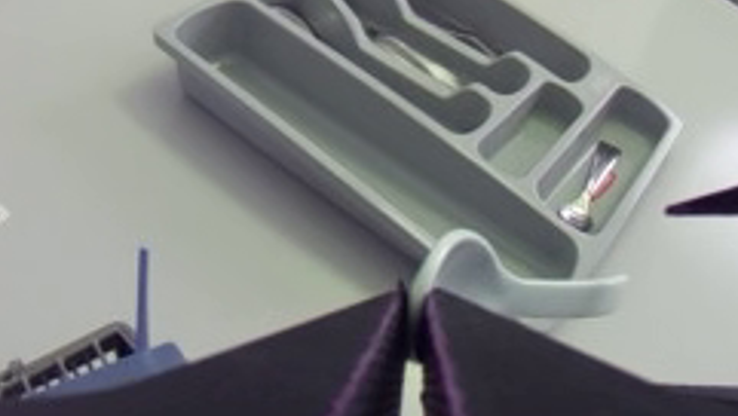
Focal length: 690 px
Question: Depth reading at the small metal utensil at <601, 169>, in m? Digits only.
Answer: 0.563

